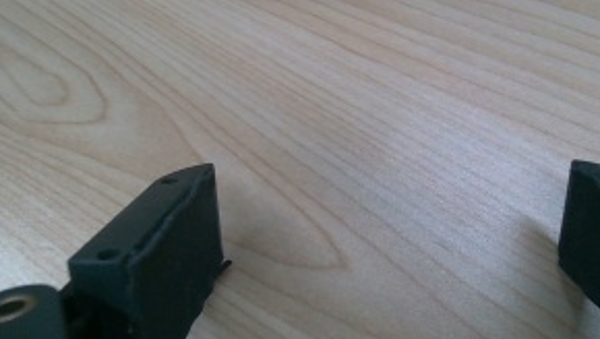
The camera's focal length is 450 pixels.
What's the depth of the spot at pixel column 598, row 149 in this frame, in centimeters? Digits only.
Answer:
10.9
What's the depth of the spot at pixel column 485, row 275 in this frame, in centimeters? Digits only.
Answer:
9.8
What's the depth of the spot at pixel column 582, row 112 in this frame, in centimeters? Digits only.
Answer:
11.4
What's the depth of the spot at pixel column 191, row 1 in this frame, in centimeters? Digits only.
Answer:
14.7
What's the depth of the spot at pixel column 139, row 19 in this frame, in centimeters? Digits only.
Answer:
14.5
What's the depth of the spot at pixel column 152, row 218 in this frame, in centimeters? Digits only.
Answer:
6.8
